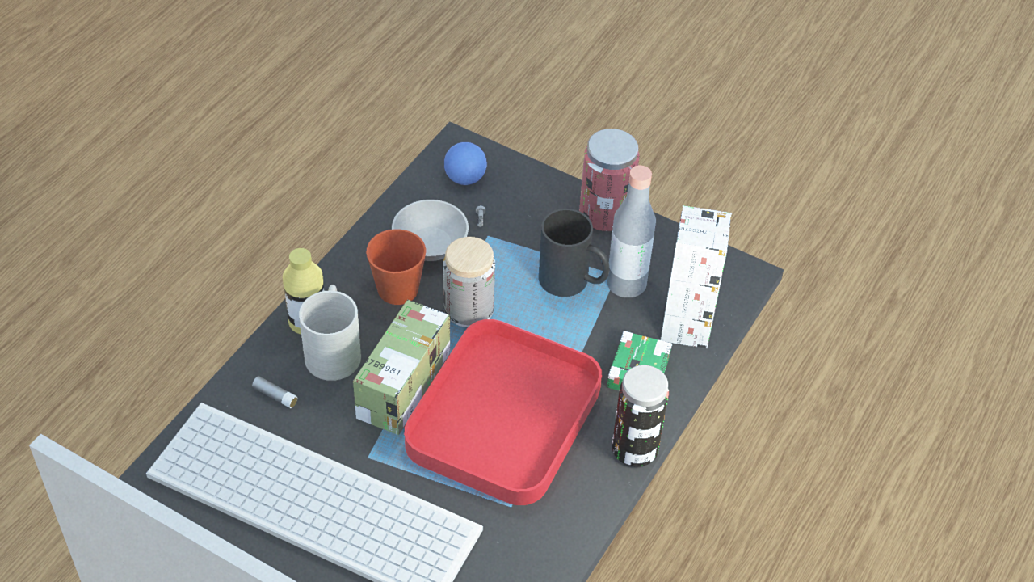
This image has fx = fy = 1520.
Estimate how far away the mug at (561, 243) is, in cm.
227.1
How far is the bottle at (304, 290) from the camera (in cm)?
214.4
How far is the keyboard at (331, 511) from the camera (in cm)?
209.1
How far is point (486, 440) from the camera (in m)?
2.068
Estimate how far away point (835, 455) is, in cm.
295.7
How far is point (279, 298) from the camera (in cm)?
317.3
